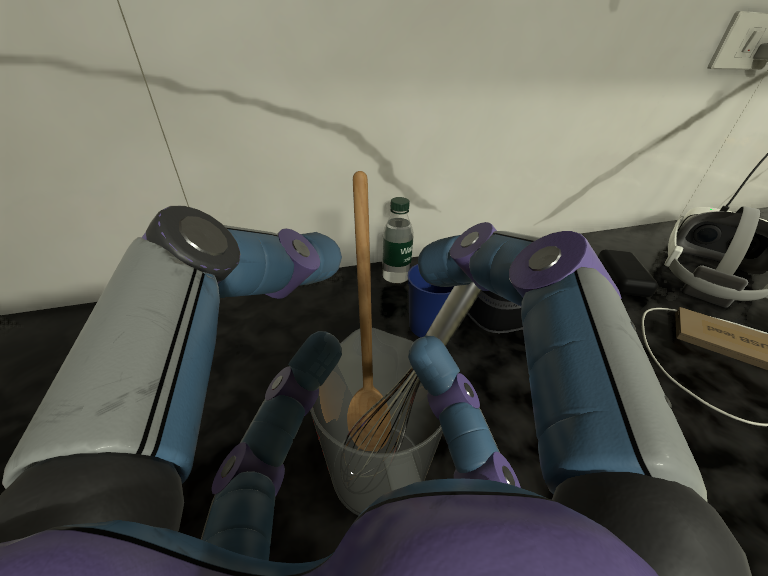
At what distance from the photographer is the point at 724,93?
72.0 cm

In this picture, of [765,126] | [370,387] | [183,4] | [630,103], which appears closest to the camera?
[370,387]

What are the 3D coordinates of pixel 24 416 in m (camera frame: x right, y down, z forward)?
(-0.437, 0.156, 0.400)

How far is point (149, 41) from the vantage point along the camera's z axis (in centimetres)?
40.9

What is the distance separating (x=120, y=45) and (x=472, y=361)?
2.019ft

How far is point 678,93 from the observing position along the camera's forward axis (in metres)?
0.68

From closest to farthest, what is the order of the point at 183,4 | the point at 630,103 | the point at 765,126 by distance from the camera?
1. the point at 183,4
2. the point at 630,103
3. the point at 765,126

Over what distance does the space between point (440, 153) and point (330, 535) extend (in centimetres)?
58.5

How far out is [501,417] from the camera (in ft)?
1.37

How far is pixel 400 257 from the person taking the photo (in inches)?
23.77

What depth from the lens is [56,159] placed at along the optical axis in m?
0.45

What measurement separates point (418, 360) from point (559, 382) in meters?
0.12

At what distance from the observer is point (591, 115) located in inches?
25.73

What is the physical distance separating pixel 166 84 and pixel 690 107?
1000 mm

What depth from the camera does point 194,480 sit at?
34.8cm

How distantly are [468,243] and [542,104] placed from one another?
63.7 centimetres

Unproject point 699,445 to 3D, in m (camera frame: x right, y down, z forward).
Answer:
(0.376, 0.188, 0.393)

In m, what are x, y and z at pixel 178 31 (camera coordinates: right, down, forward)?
(-0.257, -0.320, 0.412)

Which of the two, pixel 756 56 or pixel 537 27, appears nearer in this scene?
pixel 537 27

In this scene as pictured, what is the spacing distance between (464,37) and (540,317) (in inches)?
23.29

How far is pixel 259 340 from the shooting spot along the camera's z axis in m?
0.51

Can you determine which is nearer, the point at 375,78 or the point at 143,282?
the point at 143,282

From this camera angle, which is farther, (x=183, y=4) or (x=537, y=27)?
(x=537, y=27)
